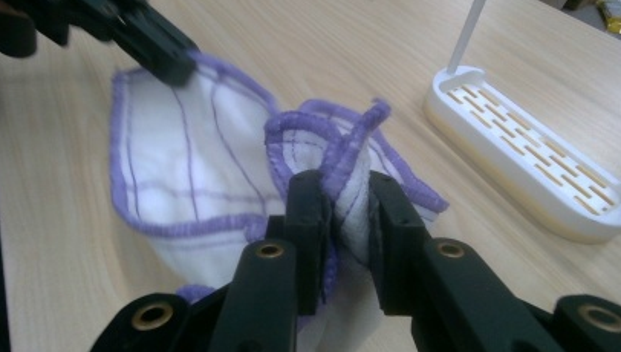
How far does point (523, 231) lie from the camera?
0.721 ft

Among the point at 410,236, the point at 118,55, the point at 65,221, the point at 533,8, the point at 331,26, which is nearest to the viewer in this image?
the point at 410,236

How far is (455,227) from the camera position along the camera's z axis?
0.718 ft

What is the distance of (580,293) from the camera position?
197mm

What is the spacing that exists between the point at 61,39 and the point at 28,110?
0.13 meters

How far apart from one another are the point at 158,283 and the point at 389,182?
15.3 cm

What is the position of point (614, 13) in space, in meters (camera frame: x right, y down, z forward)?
(1.530, -0.822, 1.679)

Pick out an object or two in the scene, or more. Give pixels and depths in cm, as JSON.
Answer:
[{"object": "cloth", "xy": [352, 198], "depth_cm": 9.2}]

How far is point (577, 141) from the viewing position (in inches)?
10.81

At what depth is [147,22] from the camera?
0.18m

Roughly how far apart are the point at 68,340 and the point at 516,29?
0.49 m

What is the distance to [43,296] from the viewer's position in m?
0.18

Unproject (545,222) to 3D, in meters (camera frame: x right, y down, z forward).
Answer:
(0.155, 0.031, 0.219)

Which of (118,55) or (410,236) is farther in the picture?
(118,55)

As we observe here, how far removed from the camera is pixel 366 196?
9.3 centimetres

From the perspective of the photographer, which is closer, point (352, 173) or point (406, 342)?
point (352, 173)

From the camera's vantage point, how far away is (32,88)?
0.27 m

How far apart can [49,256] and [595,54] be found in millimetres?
521
